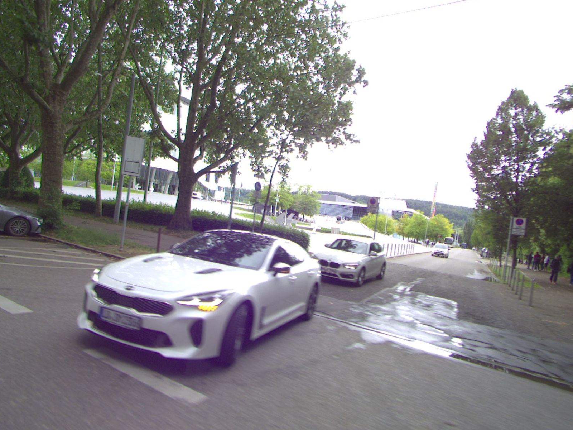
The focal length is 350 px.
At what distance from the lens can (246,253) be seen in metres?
6.98

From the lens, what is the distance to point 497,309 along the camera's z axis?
1034 centimetres

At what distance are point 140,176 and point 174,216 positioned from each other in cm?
889

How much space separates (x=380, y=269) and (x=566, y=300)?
7845 millimetres

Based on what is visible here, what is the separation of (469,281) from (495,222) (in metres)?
8.05

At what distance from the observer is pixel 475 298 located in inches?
464

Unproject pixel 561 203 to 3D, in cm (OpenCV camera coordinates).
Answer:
(1771, -72, 2290)

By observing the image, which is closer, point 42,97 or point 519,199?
point 42,97

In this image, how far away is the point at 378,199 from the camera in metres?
21.9

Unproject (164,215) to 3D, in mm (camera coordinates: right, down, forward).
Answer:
(-7757, 57, 22440)

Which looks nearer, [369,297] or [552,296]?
[369,297]

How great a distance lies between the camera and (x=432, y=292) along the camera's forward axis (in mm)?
11901

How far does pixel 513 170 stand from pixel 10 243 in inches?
954

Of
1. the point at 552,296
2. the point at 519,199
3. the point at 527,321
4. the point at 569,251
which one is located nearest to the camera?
the point at 527,321

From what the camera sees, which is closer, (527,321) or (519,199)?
(527,321)

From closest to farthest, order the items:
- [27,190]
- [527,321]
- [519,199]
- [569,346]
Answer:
1. [569,346]
2. [527,321]
3. [519,199]
4. [27,190]

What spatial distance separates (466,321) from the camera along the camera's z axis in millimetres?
8211

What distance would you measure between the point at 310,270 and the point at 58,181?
41.0ft

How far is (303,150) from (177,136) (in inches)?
427

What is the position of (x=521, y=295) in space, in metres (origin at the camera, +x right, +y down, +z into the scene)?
(8.73, 2.88, 13.09)

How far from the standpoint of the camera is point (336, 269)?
10860 millimetres

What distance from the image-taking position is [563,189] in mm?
23190

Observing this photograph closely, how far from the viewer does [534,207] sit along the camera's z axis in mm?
25409
